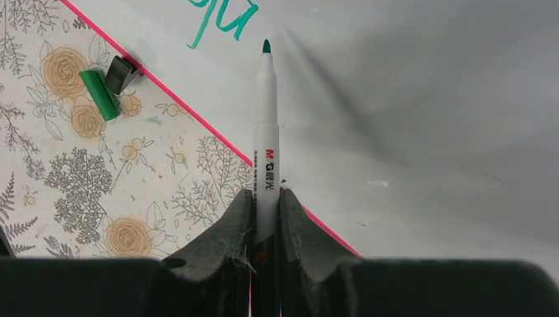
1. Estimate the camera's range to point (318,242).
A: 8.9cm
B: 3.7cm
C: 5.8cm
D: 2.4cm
A
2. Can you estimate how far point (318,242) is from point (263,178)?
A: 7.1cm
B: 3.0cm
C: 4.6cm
C
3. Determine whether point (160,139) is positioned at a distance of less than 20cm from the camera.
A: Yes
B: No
B
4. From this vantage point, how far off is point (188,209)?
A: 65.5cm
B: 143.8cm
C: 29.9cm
C
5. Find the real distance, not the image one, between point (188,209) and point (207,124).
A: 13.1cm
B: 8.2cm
B
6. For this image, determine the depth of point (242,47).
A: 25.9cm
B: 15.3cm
A
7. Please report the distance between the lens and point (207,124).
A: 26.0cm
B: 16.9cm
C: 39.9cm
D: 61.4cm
A
